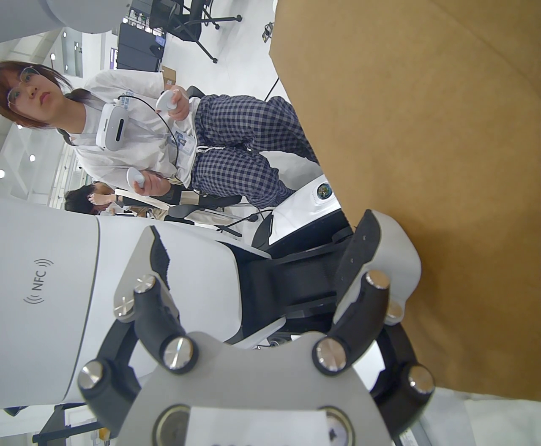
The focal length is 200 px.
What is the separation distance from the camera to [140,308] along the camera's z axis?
0.222 ft

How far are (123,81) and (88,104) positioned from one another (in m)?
0.147

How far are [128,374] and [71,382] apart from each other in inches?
7.46

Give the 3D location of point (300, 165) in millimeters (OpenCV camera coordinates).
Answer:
(191, -263, 1078)

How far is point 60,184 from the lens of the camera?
3.221 metres

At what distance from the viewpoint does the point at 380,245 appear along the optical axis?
2.96 inches

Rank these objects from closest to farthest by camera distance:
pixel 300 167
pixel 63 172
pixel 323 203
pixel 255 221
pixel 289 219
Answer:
pixel 323 203 → pixel 289 219 → pixel 300 167 → pixel 255 221 → pixel 63 172

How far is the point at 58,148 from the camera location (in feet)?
11.087

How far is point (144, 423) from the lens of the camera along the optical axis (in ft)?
0.138

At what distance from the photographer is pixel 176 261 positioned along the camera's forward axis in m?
0.258

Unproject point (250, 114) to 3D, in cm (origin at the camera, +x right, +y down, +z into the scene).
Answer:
(-4.6, -34.0, 67.7)

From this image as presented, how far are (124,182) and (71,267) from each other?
0.754 metres

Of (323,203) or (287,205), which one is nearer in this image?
(323,203)

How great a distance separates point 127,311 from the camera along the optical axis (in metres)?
0.070

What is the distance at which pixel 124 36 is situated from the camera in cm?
331.3

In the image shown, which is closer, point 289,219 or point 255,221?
point 289,219

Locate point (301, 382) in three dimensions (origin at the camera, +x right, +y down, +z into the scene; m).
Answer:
(0.010, 0.044, 0.051)

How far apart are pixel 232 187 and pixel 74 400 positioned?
2.118 feet

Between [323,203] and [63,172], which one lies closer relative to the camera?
[323,203]

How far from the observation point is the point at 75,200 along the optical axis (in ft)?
4.092

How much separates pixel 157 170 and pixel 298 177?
669mm

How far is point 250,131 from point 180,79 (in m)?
3.409

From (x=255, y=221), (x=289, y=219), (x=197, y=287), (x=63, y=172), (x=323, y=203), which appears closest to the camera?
(x=197, y=287)
